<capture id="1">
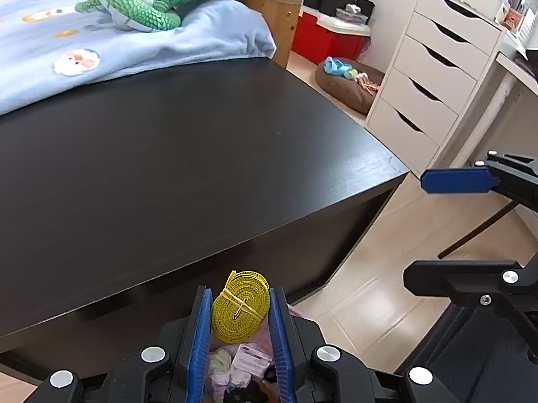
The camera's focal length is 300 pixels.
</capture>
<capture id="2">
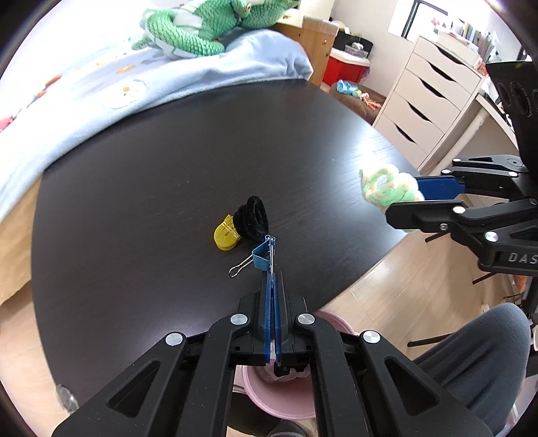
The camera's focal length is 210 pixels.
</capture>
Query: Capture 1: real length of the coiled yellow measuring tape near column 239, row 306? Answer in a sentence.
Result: It measures roughly 3.1 centimeters.
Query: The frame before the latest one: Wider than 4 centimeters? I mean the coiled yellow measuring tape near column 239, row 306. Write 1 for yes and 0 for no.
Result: 0
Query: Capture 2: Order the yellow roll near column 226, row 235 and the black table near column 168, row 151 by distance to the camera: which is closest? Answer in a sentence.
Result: I'd say the yellow roll.
